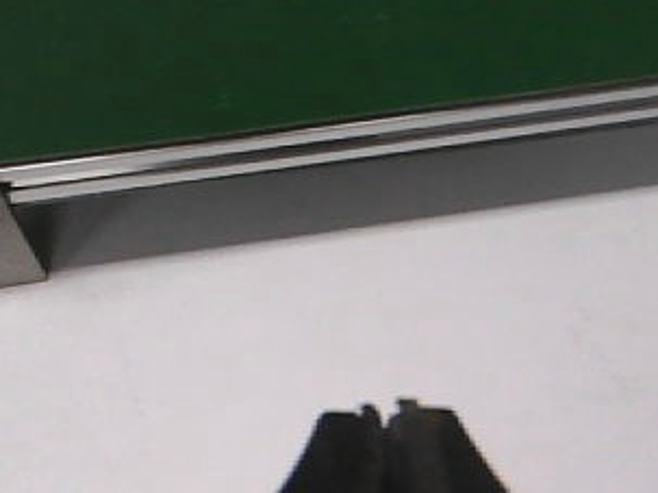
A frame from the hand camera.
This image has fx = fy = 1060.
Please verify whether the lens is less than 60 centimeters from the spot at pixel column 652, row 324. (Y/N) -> Y
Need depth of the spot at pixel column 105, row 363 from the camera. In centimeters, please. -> 37.0 centimeters
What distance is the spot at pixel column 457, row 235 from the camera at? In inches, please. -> 15.4 inches
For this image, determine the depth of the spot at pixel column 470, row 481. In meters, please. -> 0.100 meters
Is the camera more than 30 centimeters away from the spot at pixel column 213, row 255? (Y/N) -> Y
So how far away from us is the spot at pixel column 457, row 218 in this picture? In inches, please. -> 15.6 inches
